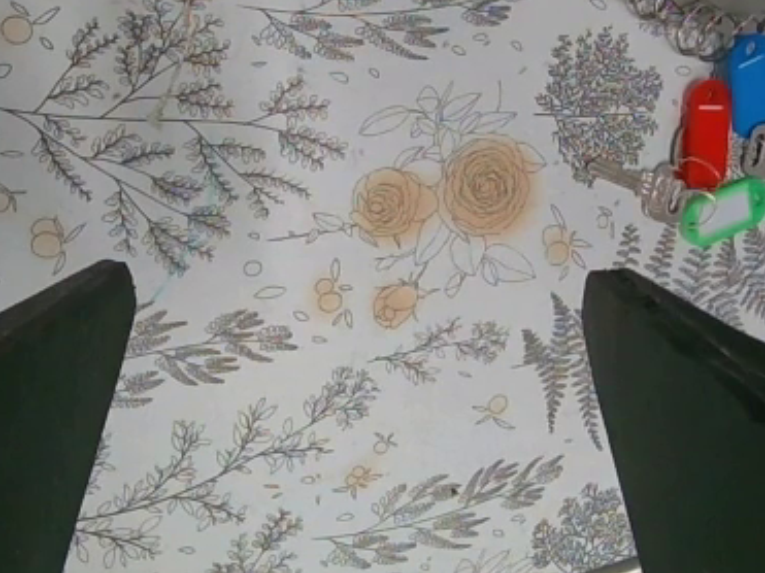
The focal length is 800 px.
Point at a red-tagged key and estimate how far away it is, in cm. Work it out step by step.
Location: (706, 130)
Edges: (701, 189), (710, 80)
Size in the image = sqrt((710 - 701)^2 + (189 - 80)^2) = 109 px
Physical size ≈ 4.7 cm
Depth = focal length * physical size / size in the image = 800 * 4.7 / 109 = 34.5 cm
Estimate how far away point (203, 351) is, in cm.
28.5
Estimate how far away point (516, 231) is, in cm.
32.1
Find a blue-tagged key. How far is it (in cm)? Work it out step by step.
Location: (751, 62)
Edges: (749, 36), (753, 130)
Size in the image = sqrt((753 - 749)^2 + (130 - 36)^2) = 94 px
Physical size ≈ 4.2 cm
Depth = focal length * physical size / size in the image = 800 * 4.2 / 94 = 35.7 cm
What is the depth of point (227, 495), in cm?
29.5
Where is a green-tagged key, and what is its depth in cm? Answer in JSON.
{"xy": [737, 207], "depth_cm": 35.5}
